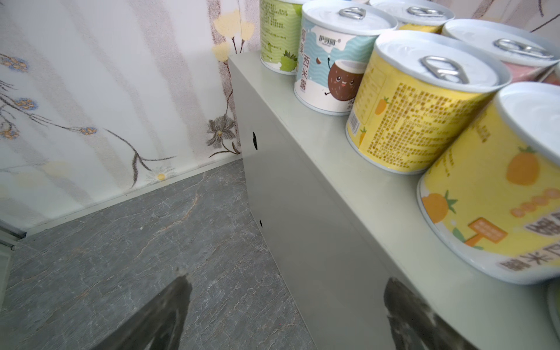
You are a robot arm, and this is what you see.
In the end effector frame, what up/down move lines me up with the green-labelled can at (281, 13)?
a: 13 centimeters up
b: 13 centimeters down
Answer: a
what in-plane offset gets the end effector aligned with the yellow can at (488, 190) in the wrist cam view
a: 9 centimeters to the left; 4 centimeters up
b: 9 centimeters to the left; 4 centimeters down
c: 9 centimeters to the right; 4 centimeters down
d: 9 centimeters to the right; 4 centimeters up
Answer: d
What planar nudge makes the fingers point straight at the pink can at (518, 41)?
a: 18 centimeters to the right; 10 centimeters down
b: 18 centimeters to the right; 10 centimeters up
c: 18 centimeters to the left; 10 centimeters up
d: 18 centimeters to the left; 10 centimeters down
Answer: b
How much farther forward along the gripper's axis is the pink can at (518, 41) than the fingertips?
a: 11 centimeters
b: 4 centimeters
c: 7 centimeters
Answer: a
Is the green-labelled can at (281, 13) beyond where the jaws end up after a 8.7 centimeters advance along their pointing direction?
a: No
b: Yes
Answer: b
